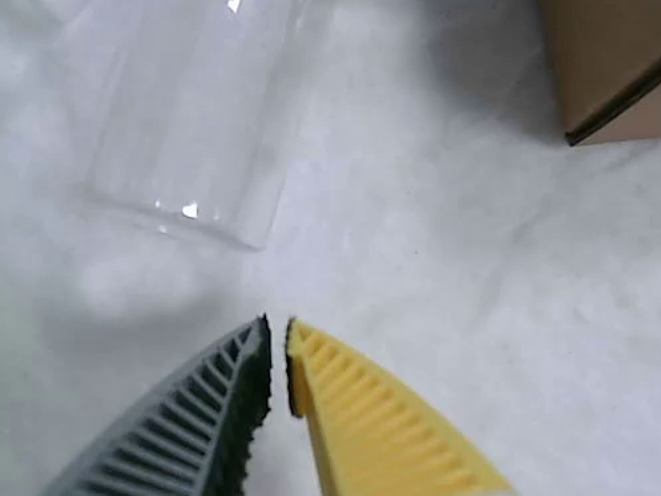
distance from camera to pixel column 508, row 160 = 18.0 centimeters.
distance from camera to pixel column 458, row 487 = 8.9 centimeters.
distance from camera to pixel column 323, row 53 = 18.2 centimeters.
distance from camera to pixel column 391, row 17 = 17.7 centimeters.
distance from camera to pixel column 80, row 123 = 17.1 centimeters.
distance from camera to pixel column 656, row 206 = 18.0 centimeters.
